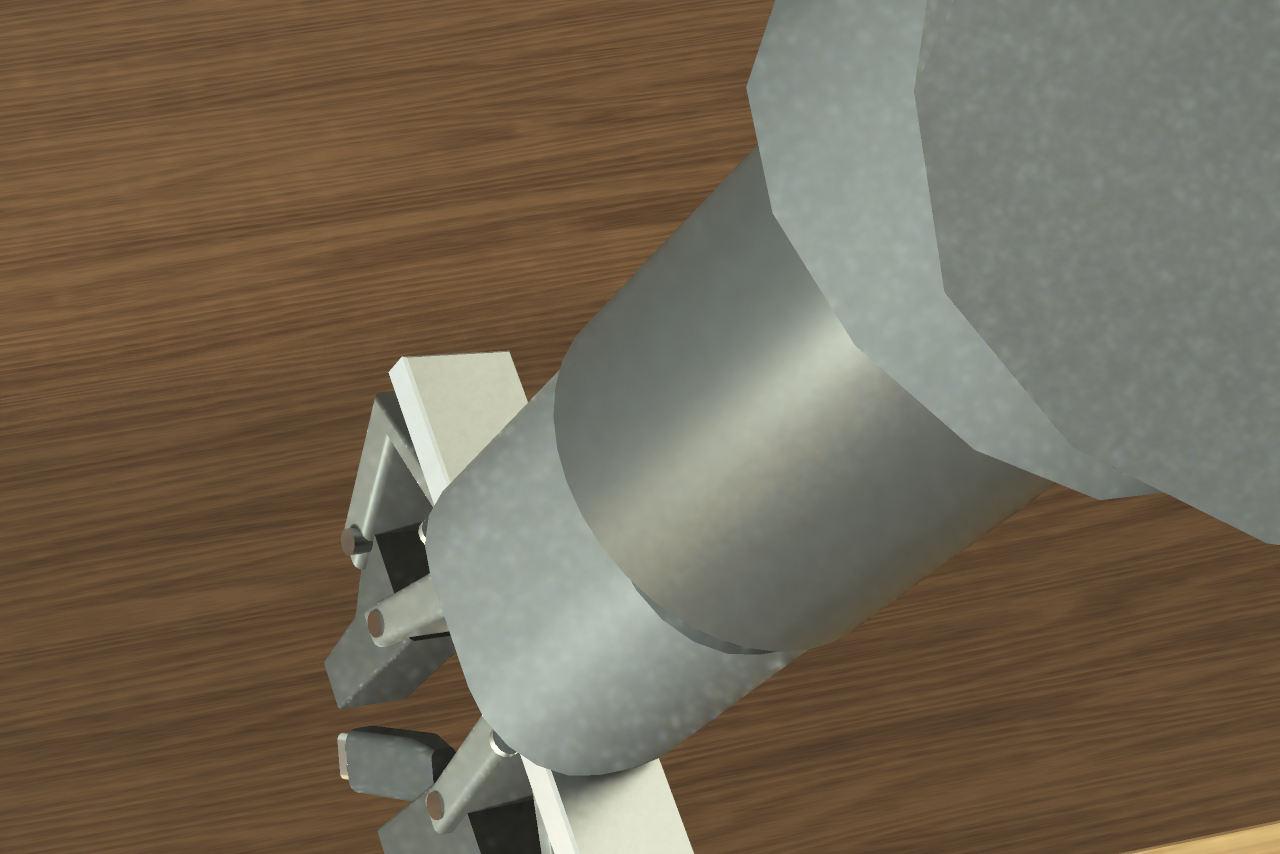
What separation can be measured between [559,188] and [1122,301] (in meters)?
1.853

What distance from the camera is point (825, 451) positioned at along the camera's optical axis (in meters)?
0.259

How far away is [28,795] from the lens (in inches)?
62.31

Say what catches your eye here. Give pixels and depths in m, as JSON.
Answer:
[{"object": "plug", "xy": [392, 761], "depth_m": 0.377}]

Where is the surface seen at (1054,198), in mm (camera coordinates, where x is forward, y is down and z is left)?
(186, -19, -34)

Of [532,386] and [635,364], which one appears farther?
[532,386]

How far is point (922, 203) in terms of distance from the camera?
0.224 meters

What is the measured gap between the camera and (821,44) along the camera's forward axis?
0.771 ft

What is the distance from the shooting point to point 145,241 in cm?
198.0

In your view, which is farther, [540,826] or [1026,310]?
[540,826]

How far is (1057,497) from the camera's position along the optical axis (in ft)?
5.836

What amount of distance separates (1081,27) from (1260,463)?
51mm

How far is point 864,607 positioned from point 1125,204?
0.364ft

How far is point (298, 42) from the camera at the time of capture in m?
2.176

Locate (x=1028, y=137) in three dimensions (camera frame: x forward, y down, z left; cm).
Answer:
(18.2, -2.3, -3.2)

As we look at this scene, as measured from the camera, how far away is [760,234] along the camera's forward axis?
257 mm

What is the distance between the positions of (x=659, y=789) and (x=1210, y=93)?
186 millimetres

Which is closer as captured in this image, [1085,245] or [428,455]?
[1085,245]
